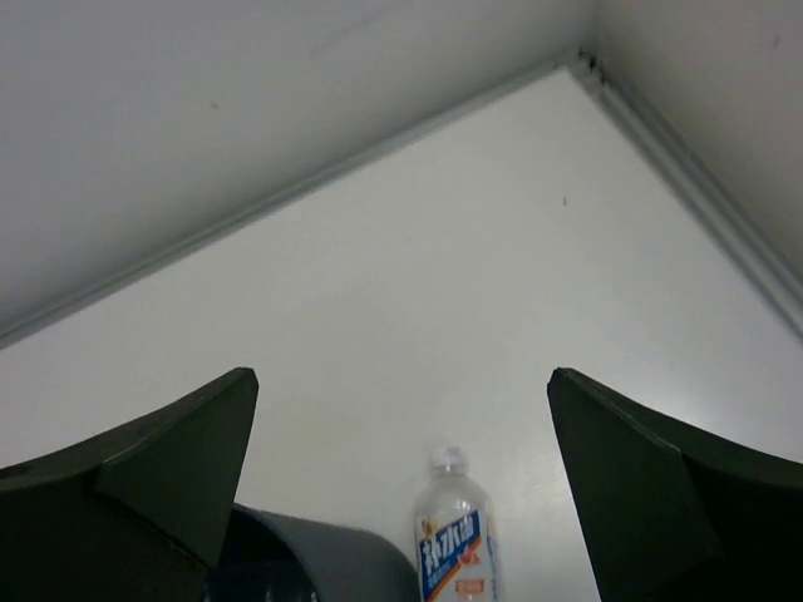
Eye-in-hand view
The blue label @ <458, 538> — depth in metres? Leave out the unit.
0.393
The blue label @ <458, 538>, left of the hand or right of it?
right
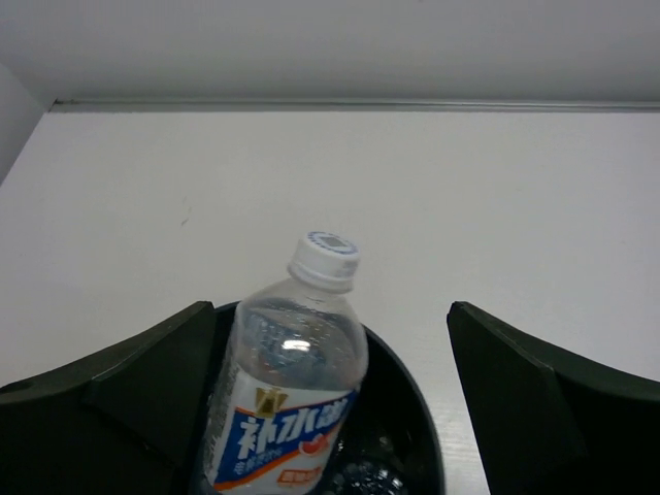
The bottle — depth in metres? Leave out the unit.
0.177
The bottle, left of the hand or right of it?
left
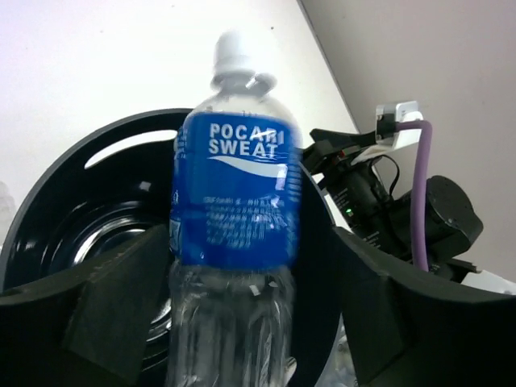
The blue label @ <237, 181> — depth in metres? Leave out the unit.
0.124
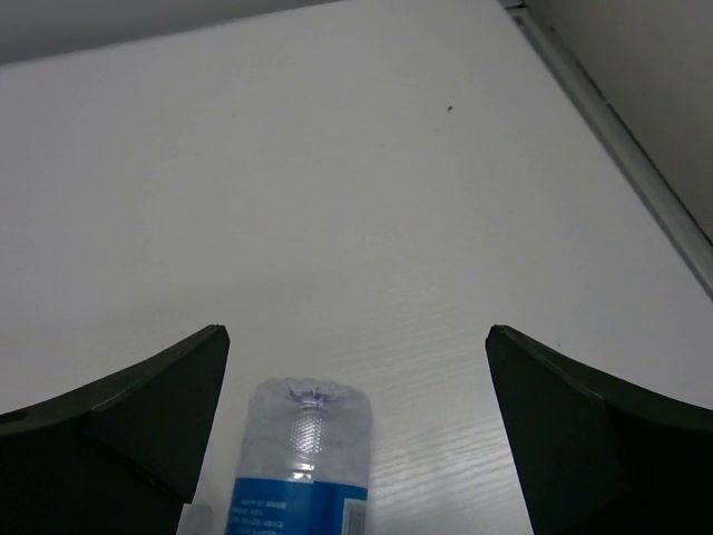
The bottle — depth in metres? Leave out the unit.
0.189
